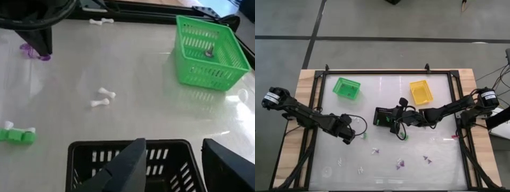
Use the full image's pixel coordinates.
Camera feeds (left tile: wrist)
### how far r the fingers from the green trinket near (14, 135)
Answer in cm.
About 19.8 cm.

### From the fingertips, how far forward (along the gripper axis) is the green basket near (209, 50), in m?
About 0.383 m.

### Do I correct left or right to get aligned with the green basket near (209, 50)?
Right.

